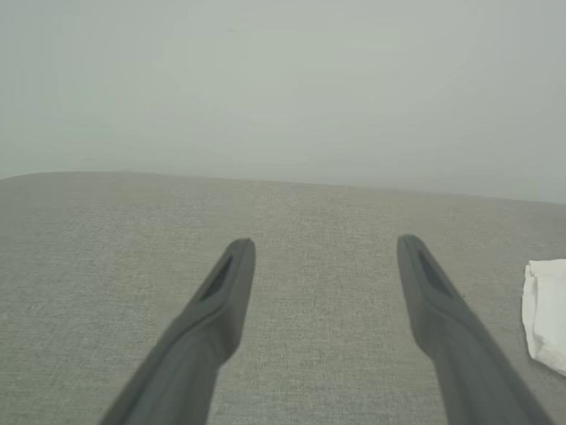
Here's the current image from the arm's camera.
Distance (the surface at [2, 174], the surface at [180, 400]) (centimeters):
83.3
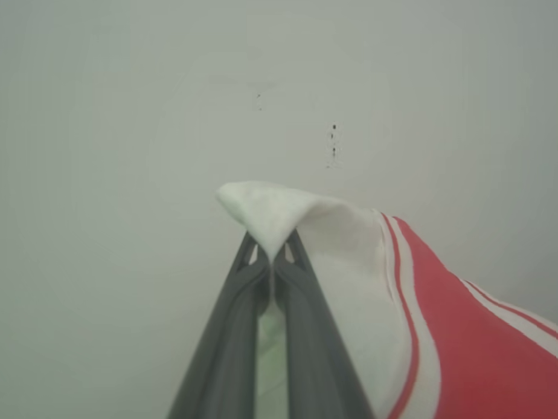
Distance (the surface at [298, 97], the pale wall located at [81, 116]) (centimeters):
24.4
